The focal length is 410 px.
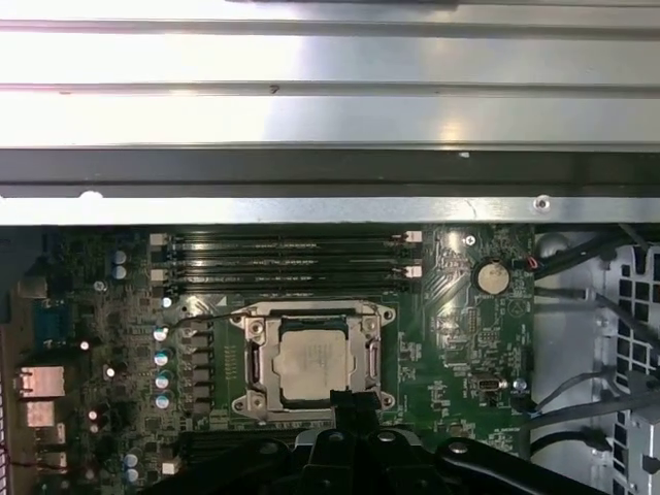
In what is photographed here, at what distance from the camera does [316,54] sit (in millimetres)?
275

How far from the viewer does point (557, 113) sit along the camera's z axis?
11.13 inches

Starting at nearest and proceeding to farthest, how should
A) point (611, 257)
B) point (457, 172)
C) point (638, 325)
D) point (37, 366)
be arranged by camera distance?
point (457, 172)
point (37, 366)
point (638, 325)
point (611, 257)

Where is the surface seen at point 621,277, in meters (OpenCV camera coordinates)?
(0.197, 0.017, 0.273)

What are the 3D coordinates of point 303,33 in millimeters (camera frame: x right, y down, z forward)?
(-18, -148, 274)

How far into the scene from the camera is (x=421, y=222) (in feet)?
0.353

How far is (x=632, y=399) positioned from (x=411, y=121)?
0.205 m

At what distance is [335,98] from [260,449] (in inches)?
9.16

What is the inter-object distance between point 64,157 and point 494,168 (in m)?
0.109

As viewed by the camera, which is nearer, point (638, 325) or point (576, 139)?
point (638, 325)

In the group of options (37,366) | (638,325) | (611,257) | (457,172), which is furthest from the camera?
(611,257)

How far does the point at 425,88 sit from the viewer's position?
28.1 centimetres

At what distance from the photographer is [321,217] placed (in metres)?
0.105

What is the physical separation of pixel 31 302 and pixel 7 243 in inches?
2.44

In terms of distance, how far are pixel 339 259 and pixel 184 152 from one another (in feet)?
0.533

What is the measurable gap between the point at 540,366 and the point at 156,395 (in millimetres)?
259

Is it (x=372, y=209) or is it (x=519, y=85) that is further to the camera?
(x=519, y=85)

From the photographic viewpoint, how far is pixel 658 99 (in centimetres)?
28.4

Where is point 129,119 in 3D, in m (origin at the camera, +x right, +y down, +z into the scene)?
(-0.134, -0.089, 0.271)

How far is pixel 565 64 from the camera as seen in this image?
28.1cm

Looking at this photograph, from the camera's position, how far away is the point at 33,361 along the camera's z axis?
0.227 m

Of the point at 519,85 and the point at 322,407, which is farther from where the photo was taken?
the point at 519,85

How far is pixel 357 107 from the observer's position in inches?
11.00
